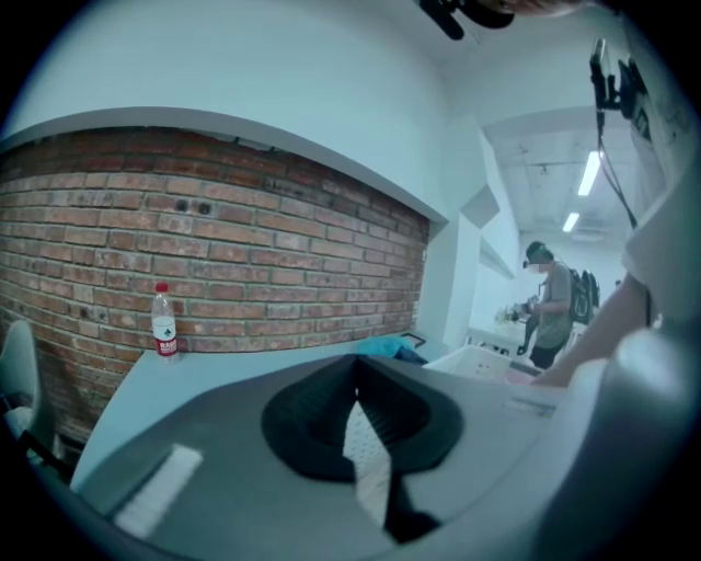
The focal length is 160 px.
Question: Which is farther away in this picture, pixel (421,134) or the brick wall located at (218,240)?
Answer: Pixel (421,134)

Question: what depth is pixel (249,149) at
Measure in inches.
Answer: About 15.8 in

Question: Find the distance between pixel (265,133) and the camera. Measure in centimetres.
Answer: About 34.1 cm

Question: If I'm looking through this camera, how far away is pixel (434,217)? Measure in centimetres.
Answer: About 84.7 cm

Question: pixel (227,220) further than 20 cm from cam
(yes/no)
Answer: Yes

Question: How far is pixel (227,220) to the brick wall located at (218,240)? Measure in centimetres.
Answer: About 6.4 cm

